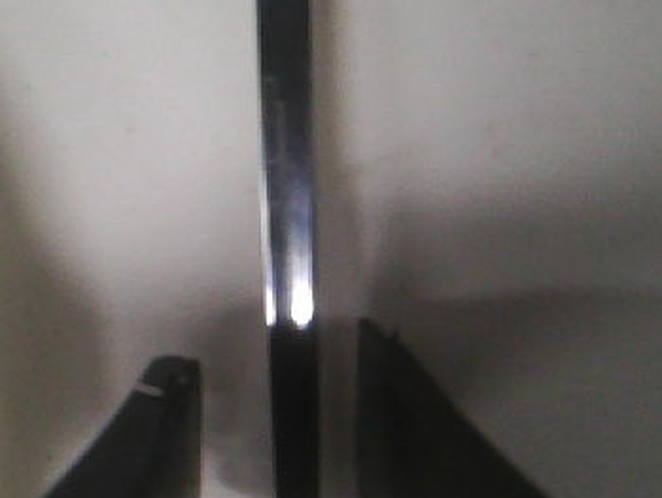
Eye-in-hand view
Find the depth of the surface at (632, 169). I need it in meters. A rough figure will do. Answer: 0.12
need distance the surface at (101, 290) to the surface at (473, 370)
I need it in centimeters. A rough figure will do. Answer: 5
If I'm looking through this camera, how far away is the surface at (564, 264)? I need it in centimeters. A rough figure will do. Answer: 12
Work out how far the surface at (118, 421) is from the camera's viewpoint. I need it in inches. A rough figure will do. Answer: 4
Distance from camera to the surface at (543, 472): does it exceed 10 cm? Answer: yes
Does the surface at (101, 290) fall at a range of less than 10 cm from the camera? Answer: no
